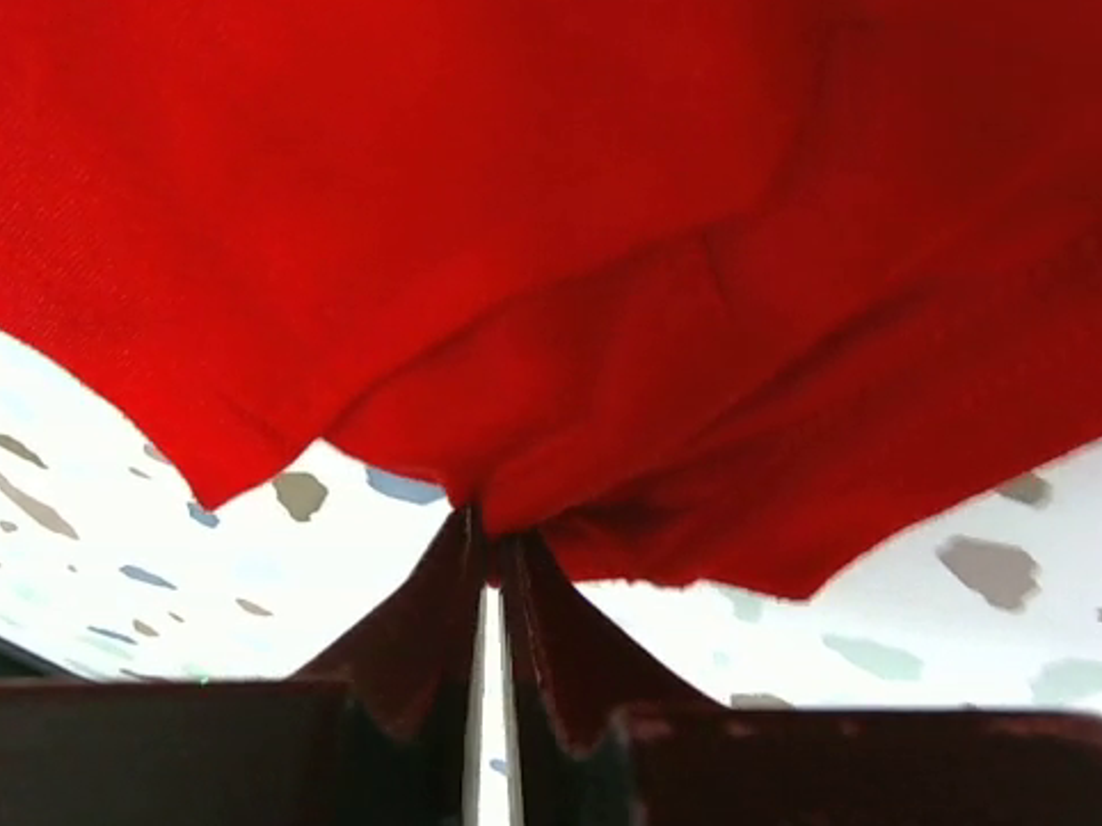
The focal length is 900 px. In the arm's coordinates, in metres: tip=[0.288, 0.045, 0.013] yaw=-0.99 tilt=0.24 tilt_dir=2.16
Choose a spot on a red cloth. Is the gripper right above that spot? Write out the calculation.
Red cloth: pixel (714, 211)
Where the gripper would land: (502, 492)
Offset right in the picture ≈ 0.024 m
Offset up in the picture ≈ 0.064 m
Picture right, in the arm's axes = (cos(yaw), sin(yaw)) = (cos(-0.99), sin(-0.99)) = (0.549, -0.836)
Picture up, in the arm's axes = (-sin(yaw), cos(yaw)) = (0.836, 0.549)
Move = offset right · picture right + offset up · picture up = 0.024 · (0.549, -0.836) + 0.064 · (0.836, 0.549) = (0.067, 0.015) m
New position = tip + move = (0.288, 0.045) + (0.067, 0.015) = (0.355, 0.060) m
Length of the move = √(0.067² + 0.015²) = 0.069 m
Lined up (within 0.02 m)? 0.069 ≥ 0.02, so no
